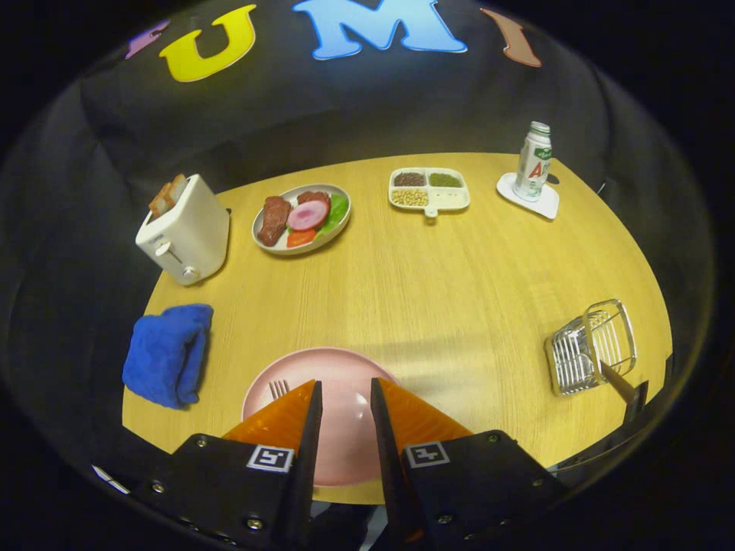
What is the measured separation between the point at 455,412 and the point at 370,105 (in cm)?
72.3

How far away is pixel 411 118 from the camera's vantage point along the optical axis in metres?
0.533

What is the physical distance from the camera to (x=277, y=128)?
20.66 inches

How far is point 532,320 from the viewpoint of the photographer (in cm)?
27.9

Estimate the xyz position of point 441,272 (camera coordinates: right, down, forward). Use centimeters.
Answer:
(10.7, -0.5, 35.1)

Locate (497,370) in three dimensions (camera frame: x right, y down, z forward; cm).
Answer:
(15.5, 12.4, 24.7)

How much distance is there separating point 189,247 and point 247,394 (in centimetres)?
29.2

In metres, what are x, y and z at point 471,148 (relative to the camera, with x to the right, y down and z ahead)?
(0.317, -0.434, 0.614)

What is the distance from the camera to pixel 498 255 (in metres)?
0.358

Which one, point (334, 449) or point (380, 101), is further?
point (380, 101)

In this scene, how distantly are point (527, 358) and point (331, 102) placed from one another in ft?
2.328

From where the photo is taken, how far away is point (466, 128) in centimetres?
55.4

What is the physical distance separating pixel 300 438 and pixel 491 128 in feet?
2.755

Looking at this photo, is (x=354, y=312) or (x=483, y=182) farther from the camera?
(x=483, y=182)

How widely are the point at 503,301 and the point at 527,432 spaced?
0.661ft

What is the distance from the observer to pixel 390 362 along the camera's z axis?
0.275 metres

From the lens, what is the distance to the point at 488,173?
1.752ft

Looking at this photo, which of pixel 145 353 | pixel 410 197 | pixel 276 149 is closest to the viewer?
pixel 145 353

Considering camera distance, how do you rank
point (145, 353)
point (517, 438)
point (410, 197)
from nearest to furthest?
point (517, 438)
point (145, 353)
point (410, 197)

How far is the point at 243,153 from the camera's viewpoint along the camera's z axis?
0.568 meters

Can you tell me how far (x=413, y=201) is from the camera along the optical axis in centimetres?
44.7

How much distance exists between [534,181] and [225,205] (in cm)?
77.1

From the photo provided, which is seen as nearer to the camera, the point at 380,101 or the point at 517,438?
the point at 517,438
